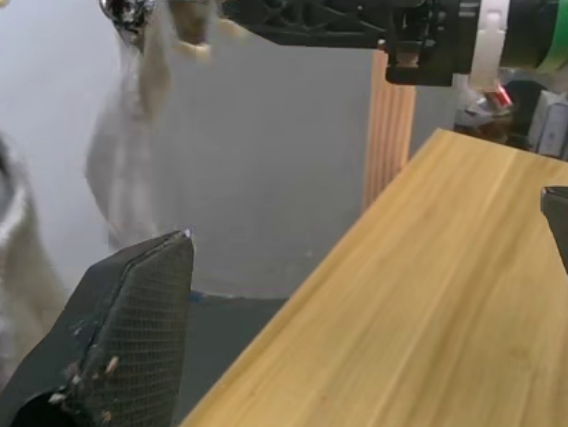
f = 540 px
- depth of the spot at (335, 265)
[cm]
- 45.4 cm or so.
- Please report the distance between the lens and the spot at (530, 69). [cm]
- Somewhere near 22.1 cm.
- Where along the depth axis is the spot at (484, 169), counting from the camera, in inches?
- 21.6 in, roughly.
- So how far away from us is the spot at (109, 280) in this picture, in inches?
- Roughly 3.2 in from the viewpoint.
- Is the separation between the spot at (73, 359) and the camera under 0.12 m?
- Yes
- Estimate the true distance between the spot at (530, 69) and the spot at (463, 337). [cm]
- approx 22.4 cm
